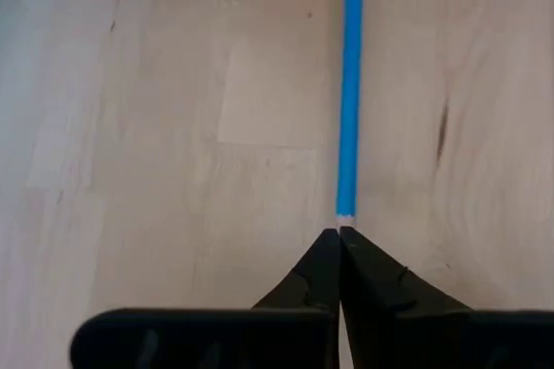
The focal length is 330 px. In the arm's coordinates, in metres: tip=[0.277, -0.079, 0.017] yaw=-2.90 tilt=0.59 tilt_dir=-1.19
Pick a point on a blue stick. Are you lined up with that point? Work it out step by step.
Blue stick: at (345, 209)
Going straight down, the gripper lands at: (330, 247)
Offset right in the picture ≈ 0.005 m
Offset up in the picture ≈ 0.013 m
Picture right, in the arm's axes = (cos(yaw), sin(yaw)) = (cos(-2.90), sin(-2.90)) = (-0.971, -0.239)
Picture up, in the arm's axes = (-sin(yaw), cos(yaw)) = (0.239, -0.971)
Move = offset right × picture right + offset up × picture up = 0.005 × (-0.971, -0.239) + 0.013 × (0.239, -0.971) = (-0.002, -0.014) m
Target = tip + move = (0.277, -0.079) + (-0.002, -0.014) = (0.275, -0.093) m
Distance to move = √((-0.002)² + (-0.014)²) = 0.014 m
Lined up (within 0.02 m)? 0.014 < 0.02, so yes
